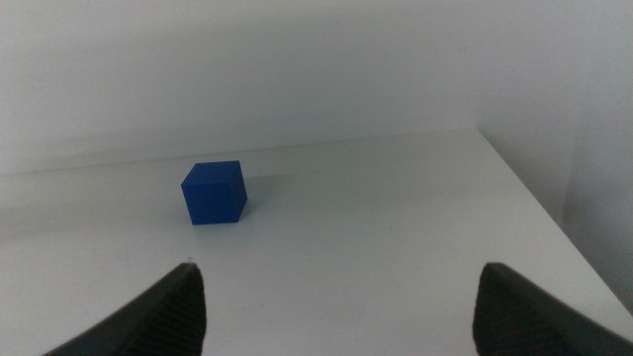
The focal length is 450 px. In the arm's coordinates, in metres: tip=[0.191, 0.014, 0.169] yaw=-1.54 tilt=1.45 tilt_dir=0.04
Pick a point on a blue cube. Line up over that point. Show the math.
Blue cube: pixel (214, 193)
Spot straight below the gripper: below the picture
Gap right in the picture ≈ -0.125 m
Gap up in the picture ≈ 0.316 m
Picture right, in the arm's axes = (cos(yaw), sin(yaw)) = (cos(-1.54), sin(-1.54)) = (0.031, -1.000)
Picture up, in the arm's axes = (-sin(yaw), cos(yaw)) = (1.000, 0.031)
Move = gap right × picture right + gap up × picture up = -0.125 × (0.031, -1.000) + 0.316 × (1.000, 0.031) = (0.312, 0.135) m
New position = tip + move = (0.191, 0.014) + (0.312, 0.135) = (0.503, 0.149) m
Length of the move = √(0.312² + 0.135²) = 0.340 m
Lined up already (within 0.02 m)? 0.340 ≥ 0.02, so no
